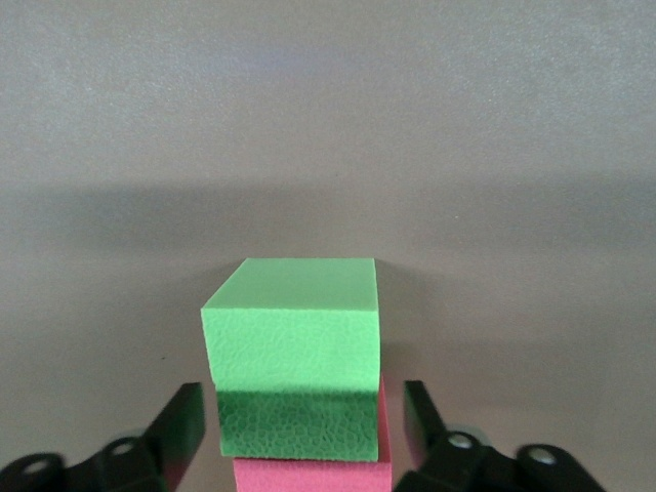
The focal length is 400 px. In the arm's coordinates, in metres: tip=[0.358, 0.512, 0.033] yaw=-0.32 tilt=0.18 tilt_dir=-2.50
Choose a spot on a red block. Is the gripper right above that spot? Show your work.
Red block: at (313, 475)
Where the gripper would land: (304, 392)
Gap right in the image ≈ 0.007 m
Gap up in the image ≈ -0.014 m
Image right, in the arm's axes = (cos(yaw), sin(yaw)) = (cos(-0.32), sin(-0.32)) = (0.949, -0.315)
Image up, in the arm's axes = (-sin(yaw), cos(yaw)) = (0.315, 0.949)
Move = gap right · image right + gap up · image up = 0.007 · (0.949, -0.315) + (-0.014) · (0.315, 0.949) = (0.002, -0.015) m
Target = tip + move = (0.358, 0.512) + (0.002, -0.015) = (0.360, 0.497) m
Length of the move = √(0.002² + (-0.015)²) = 0.015 m
Lined up (within 0.02 m)? 0.015 < 0.02, so yes
